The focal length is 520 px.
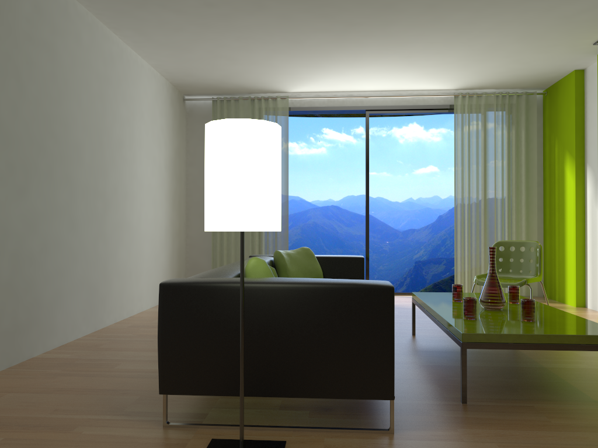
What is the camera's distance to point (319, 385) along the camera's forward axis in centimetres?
217

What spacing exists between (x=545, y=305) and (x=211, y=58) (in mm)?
3923

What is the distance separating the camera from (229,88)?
6.52m

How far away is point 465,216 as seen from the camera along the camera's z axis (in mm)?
6577

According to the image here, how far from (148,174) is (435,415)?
13.6 ft

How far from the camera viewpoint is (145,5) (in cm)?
411

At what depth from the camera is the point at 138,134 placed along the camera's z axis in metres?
5.29

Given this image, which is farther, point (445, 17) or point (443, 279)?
point (443, 279)

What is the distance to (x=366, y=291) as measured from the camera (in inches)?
85.0

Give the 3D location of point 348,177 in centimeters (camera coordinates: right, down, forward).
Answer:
(124, -116, 1298)

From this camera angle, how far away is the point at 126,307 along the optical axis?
498 cm

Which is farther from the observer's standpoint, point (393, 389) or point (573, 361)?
point (573, 361)

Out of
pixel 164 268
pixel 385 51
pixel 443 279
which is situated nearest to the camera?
pixel 385 51

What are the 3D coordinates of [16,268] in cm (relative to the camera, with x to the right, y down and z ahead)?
(-178, 28, 327)

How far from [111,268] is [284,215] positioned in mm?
2603

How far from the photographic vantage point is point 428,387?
110 inches

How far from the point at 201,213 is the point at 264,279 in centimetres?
482

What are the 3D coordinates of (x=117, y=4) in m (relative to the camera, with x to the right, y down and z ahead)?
(-1.44, -1.74, 4.11)

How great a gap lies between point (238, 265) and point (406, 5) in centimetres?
248

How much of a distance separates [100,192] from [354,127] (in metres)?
9.35

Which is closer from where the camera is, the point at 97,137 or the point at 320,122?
the point at 97,137

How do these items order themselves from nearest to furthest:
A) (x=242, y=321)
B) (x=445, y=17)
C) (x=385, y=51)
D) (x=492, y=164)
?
(x=242, y=321) < (x=445, y=17) < (x=385, y=51) < (x=492, y=164)

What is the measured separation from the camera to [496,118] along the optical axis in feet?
21.4
